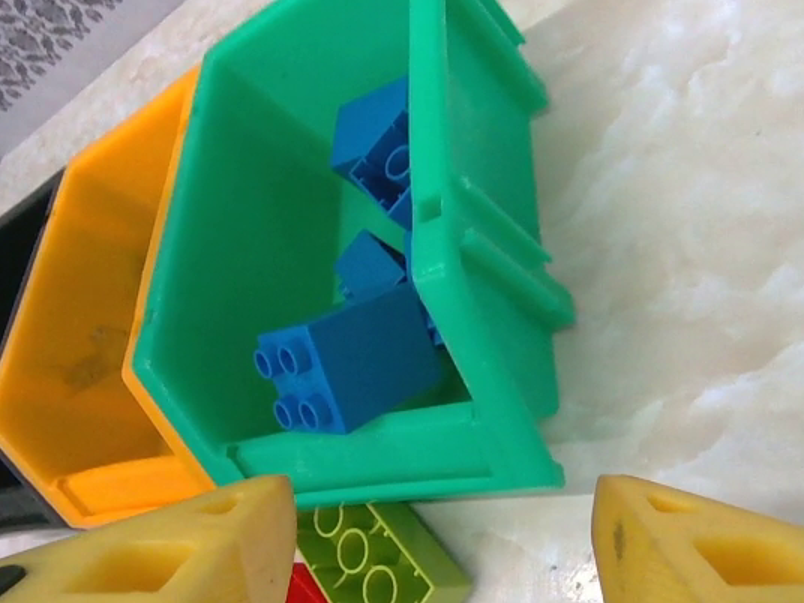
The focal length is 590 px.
Suppose the green container at (263, 219) gets bumped rightward in the photo. Does that move it toward the centre?
A: yes B: no
A
Poking the green container at (263, 219) so it moves toward the image's vertical centre line: left or right side?
A: left B: right
A
